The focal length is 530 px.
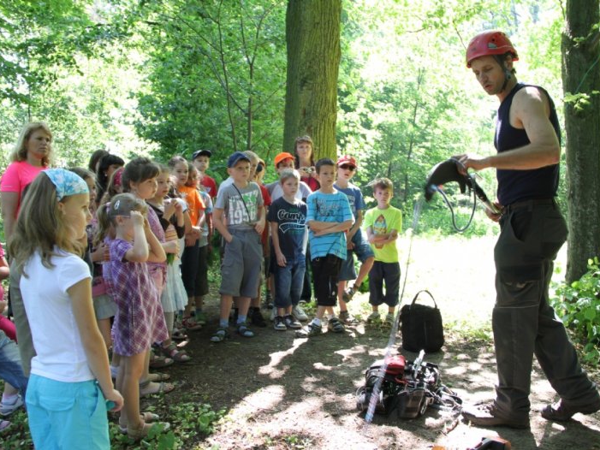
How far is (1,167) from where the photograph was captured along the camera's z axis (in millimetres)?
25523

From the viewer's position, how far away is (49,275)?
84.6 inches

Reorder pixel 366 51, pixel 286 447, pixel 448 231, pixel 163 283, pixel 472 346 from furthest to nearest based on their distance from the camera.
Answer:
pixel 448 231 → pixel 366 51 → pixel 472 346 → pixel 163 283 → pixel 286 447

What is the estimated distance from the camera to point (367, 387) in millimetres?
3861

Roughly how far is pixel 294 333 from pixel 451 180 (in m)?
2.87

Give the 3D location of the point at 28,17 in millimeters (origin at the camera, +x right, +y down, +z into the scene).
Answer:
(-5933, -4538, 11658)

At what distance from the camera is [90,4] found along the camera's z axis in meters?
14.7

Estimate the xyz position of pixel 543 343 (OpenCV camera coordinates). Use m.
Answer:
(1.63, 0.79, 3.56)

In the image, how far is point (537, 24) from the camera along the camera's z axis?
12.7 meters

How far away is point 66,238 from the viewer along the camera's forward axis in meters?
2.23

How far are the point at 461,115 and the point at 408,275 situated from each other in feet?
87.7

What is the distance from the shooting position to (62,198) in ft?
7.31

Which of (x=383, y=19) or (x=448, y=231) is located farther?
(x=448, y=231)

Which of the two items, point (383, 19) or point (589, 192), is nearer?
point (589, 192)

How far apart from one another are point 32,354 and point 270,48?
7732 mm

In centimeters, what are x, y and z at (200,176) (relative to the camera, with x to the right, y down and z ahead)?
(-122, -59, 654)

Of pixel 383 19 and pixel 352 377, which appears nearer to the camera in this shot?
pixel 352 377

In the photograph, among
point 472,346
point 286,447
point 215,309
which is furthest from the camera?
point 215,309

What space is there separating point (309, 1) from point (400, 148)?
26.7 meters

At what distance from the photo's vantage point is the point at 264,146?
1059 cm

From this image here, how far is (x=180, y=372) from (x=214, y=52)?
601 cm

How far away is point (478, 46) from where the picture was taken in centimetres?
340

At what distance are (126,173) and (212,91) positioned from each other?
237 inches
